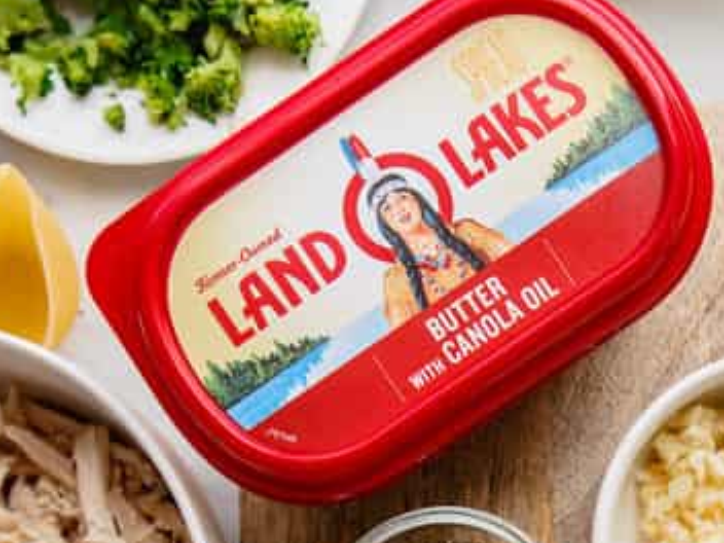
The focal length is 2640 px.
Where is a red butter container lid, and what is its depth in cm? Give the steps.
Pixel: (410, 237)
Endpoints: (159, 391), (673, 77)
Size in pixels = √((673 − 159)² + (391 − 77)²) = 602 px
True size ≈ 13.6 cm
Depth = focal length × true size ÷ size in pixels = 2640 × 13.6 ÷ 602 = 59.6 cm
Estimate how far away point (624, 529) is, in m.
0.623
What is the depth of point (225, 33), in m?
0.638
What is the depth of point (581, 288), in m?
0.592
